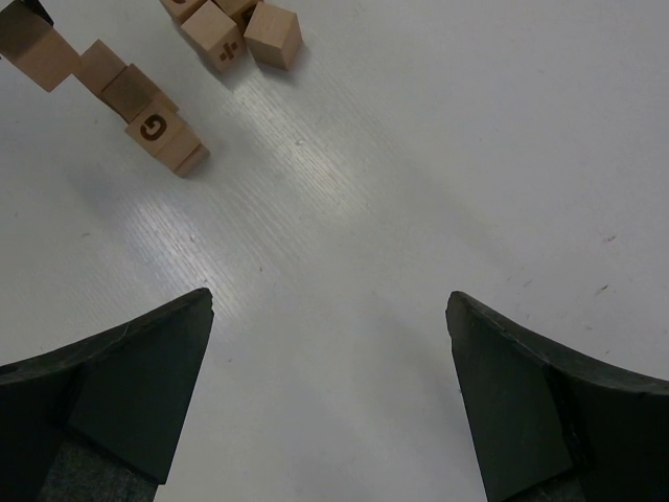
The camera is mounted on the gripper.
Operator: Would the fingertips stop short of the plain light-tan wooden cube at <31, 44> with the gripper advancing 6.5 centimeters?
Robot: Yes.
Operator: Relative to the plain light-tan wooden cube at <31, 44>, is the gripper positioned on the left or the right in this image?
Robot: right
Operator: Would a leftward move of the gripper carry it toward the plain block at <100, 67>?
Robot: Yes.
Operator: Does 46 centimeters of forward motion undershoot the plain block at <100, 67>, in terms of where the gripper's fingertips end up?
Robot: No.
